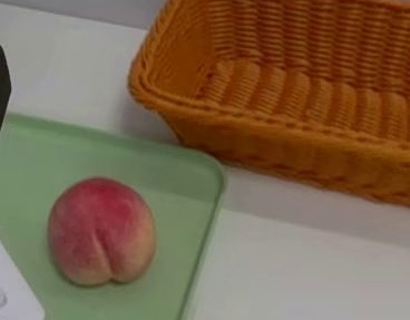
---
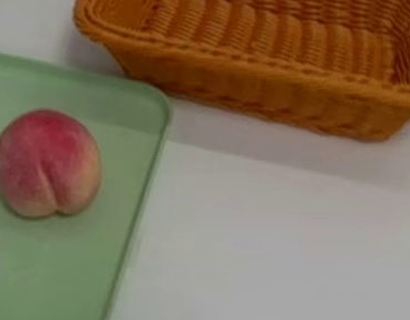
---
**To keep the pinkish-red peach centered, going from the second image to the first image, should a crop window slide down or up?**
Down

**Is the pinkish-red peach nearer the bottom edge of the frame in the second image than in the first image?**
No

